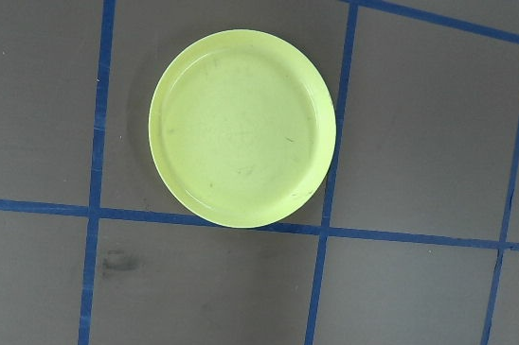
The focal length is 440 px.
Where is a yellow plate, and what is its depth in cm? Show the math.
Location: (241, 127)
Opposite edges: (242, 29), (242, 228)
Span in the image = 228 − 29 = 199 px
Actual span ≈ 18.7 cm
Depth = focal length × actual span ÷ span in the image = 440 × 18.7 ÷ 199 = 41.3 cm
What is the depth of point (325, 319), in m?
0.488
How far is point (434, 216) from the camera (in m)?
0.503
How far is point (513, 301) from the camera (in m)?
0.550
